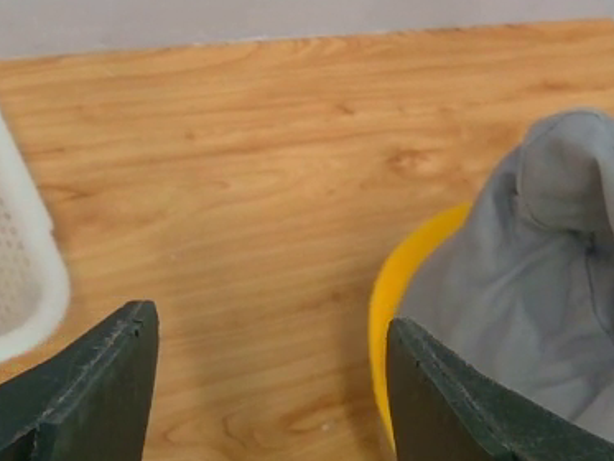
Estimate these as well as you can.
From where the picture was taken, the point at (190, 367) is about 48 centimetres away.
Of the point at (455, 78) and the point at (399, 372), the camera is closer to the point at (399, 372).
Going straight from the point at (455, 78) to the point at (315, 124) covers 17 centimetres.
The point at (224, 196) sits 56 centimetres from the camera.
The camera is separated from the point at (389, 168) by 63 centimetres.
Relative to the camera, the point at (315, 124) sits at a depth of 63 centimetres.
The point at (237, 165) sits 58 centimetres from the camera.
